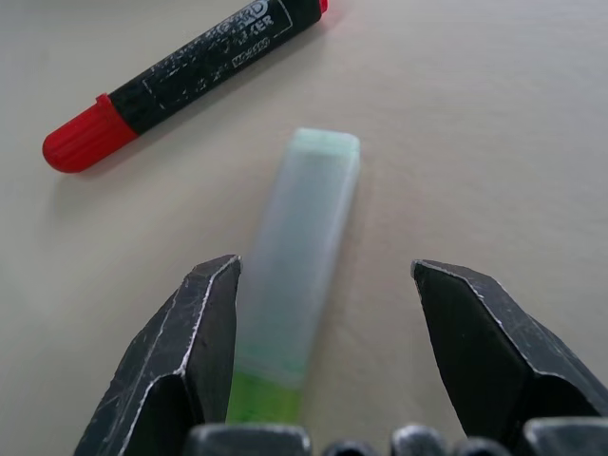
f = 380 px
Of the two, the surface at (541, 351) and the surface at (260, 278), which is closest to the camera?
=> the surface at (541, 351)
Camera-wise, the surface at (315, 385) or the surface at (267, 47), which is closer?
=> the surface at (315, 385)
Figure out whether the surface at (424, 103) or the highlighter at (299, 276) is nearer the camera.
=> the highlighter at (299, 276)
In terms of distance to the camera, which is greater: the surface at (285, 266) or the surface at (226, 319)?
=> the surface at (285, 266)
